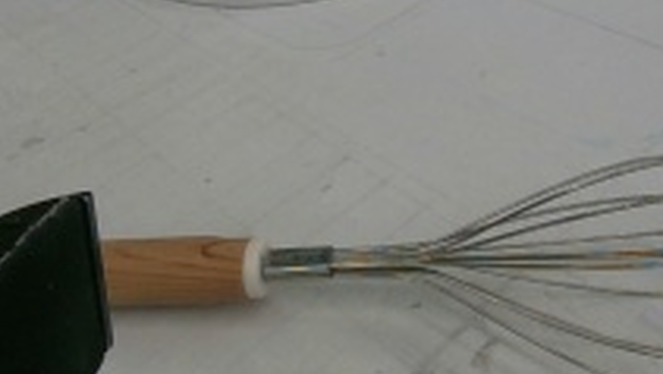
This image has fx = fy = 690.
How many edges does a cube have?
12
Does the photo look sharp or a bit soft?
A bit soft and blurry
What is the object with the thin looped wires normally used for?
It is used for beating or mixing ingredients such as eggs, cream or batter.
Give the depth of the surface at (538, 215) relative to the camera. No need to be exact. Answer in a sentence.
The camera is 8 inches from the surface at (538, 215).
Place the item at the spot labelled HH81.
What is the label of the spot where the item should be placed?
HH81
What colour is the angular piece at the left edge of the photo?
Very dark green or black
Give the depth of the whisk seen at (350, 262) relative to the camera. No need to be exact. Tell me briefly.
About 8 inches from the camera.
